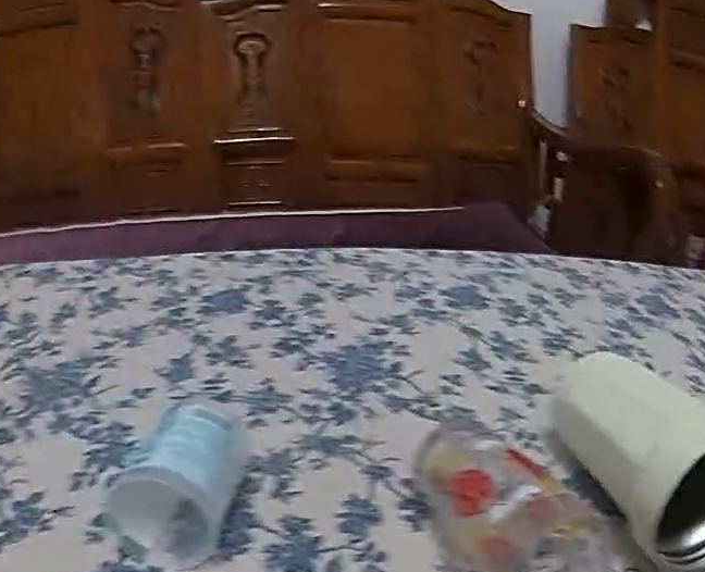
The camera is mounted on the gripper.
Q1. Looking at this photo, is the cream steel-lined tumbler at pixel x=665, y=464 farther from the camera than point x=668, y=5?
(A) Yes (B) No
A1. B

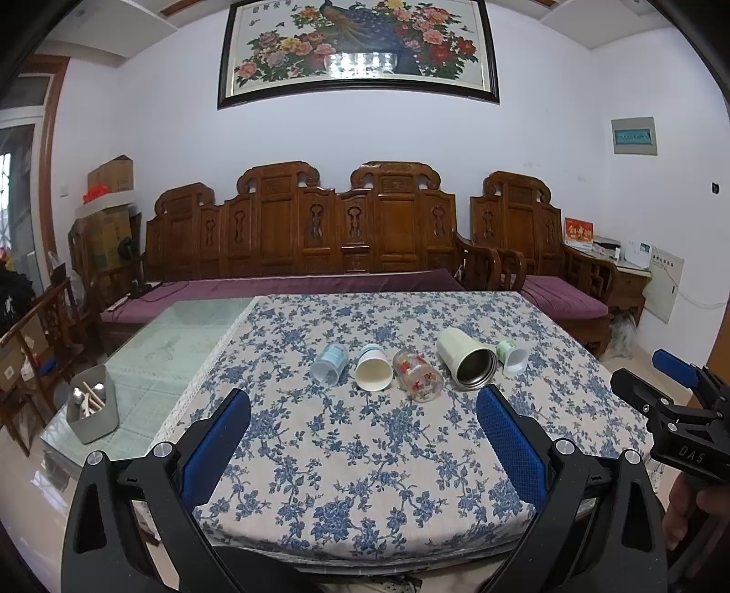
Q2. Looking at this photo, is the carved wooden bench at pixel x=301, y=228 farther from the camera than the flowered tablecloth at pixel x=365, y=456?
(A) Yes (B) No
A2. A

